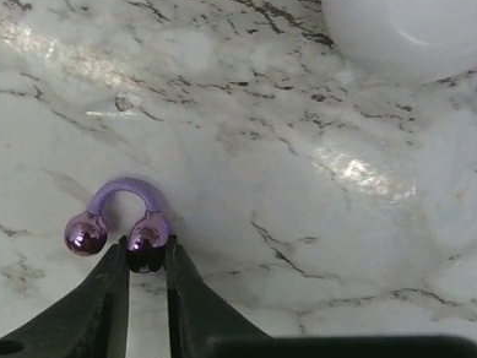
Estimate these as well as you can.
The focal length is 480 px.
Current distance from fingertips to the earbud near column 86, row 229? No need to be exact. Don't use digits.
two centimetres
